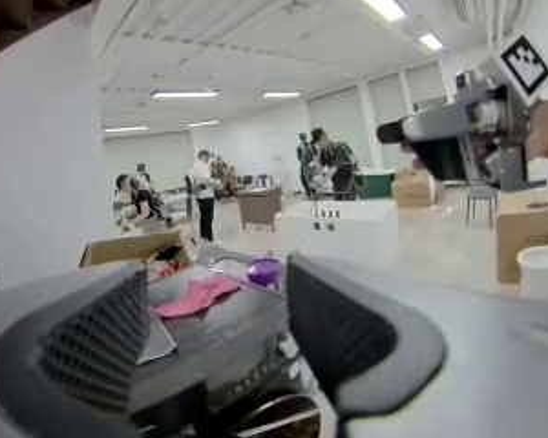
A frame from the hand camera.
**What distance is pixel (x=203, y=6) from the camera at?**
5.9 feet

**What distance is pixel (x=441, y=176) from the camera at?**
1.1 feet

**What distance is pixel (x=79, y=249) from the camera at?**
4.9 feet

**What distance is pixel (x=83, y=55) from the camera at?**
4.3 feet

